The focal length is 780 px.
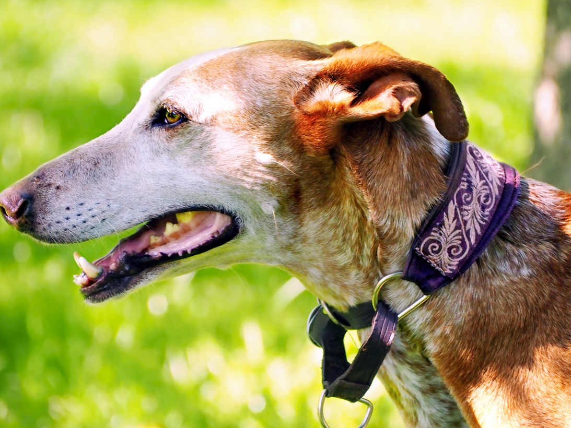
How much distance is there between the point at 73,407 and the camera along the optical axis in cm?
384

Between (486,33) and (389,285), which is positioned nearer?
(389,285)

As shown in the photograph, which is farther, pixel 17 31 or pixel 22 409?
pixel 17 31

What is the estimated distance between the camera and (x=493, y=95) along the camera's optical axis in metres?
6.54

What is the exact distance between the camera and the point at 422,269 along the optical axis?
2.40 metres

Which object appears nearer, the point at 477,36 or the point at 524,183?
the point at 524,183

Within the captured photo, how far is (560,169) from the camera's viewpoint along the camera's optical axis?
4372 mm

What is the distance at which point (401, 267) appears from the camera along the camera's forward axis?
2495mm

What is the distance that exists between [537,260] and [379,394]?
1640 millimetres

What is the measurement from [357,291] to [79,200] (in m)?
1.02

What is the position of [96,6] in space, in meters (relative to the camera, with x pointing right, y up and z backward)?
(-2.37, 2.61, -9.83)

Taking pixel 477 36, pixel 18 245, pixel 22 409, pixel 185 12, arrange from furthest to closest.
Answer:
pixel 185 12, pixel 477 36, pixel 18 245, pixel 22 409

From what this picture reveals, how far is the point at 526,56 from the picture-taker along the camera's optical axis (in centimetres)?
741

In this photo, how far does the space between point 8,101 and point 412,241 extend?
549 centimetres

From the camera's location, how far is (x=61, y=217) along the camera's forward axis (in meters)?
2.73

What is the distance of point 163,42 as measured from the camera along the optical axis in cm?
861

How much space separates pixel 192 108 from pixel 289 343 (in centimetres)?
194

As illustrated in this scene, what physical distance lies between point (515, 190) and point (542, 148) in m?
2.17

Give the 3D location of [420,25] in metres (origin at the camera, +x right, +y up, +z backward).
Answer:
(1.44, 2.02, -8.43)

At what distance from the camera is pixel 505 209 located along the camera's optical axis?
246 cm

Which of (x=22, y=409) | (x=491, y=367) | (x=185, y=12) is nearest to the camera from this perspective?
(x=491, y=367)

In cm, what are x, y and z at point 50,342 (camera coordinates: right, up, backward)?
(-130, -71, -430)

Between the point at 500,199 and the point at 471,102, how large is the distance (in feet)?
13.3
